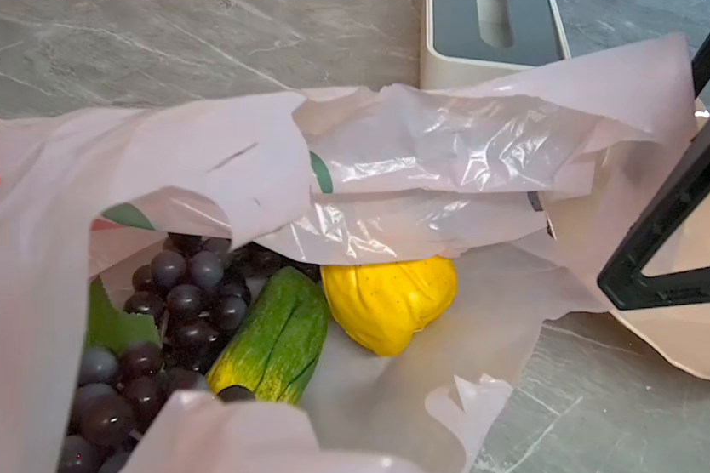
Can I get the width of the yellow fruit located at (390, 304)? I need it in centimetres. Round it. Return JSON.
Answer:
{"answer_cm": 7}
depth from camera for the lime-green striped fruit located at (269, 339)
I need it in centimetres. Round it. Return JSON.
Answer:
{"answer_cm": 29}
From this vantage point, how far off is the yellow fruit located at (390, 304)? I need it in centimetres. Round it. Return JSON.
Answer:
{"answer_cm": 30}
